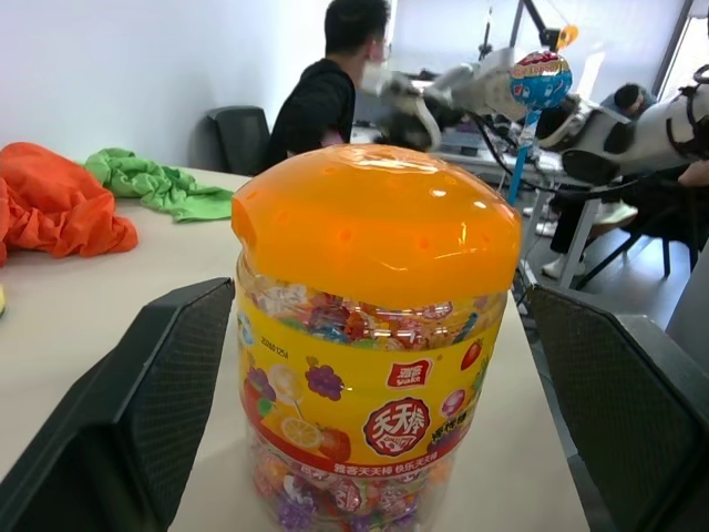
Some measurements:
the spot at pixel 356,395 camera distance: 170 millimetres
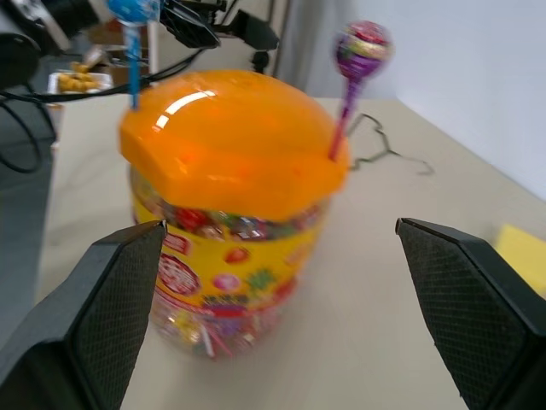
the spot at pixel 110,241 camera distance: 76 millimetres
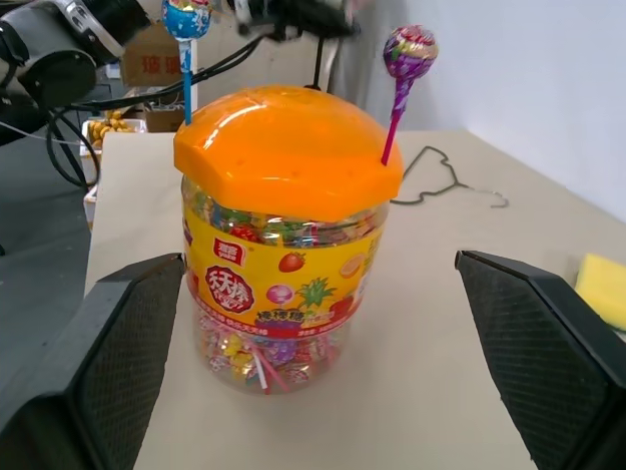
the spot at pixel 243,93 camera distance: 256 millimetres
